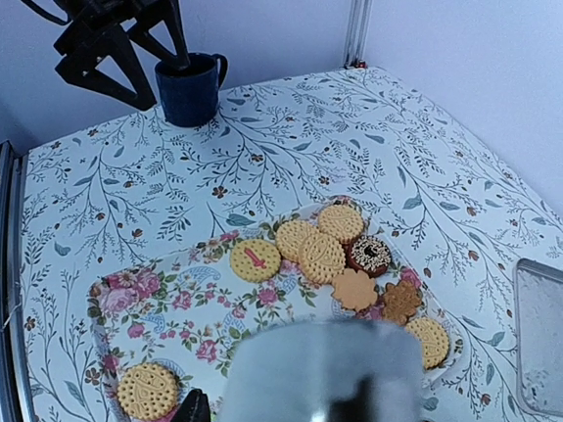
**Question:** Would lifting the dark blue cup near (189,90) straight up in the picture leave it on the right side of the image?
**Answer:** No

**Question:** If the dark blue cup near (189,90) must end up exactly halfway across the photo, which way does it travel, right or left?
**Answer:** Right

